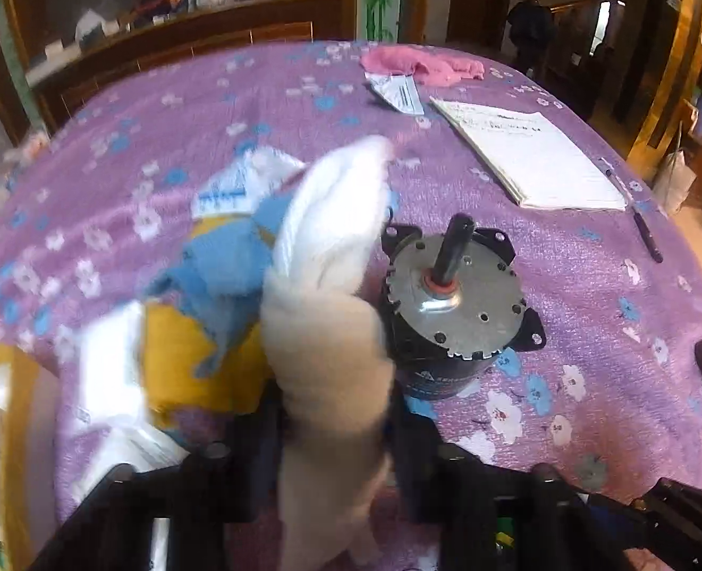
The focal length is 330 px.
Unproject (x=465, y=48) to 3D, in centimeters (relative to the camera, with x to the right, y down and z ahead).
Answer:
(148.6, -300.8, 314.1)

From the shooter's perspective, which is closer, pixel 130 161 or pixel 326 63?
pixel 130 161

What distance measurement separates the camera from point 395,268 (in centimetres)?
12.3

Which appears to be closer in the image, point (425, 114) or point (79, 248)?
point (79, 248)

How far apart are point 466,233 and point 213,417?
0.431ft

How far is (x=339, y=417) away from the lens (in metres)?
0.10

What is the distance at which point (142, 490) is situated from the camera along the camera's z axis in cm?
5.6

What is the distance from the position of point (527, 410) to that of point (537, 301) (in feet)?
0.22

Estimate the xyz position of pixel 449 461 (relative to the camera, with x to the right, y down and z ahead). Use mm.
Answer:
(26, 45, 73)

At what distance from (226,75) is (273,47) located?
0.14 meters

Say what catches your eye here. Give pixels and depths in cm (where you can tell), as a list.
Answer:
- white towel [331,319]: 10.2 cm
- notepad [533,160]: 27.8 cm
- pen [647,234]
- yellow packet [187,362]: 12.3 cm
- black motor [453,309]: 11.5 cm
- pink cloth [421,67]: 36.5 cm

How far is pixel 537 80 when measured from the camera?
2.21 m

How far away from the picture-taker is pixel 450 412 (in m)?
0.14

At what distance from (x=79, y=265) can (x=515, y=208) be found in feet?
1.08

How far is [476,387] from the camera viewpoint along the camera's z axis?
0.497ft

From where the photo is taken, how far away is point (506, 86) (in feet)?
1.40

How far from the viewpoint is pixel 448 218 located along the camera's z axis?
21.0 centimetres

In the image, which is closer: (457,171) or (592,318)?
(592,318)
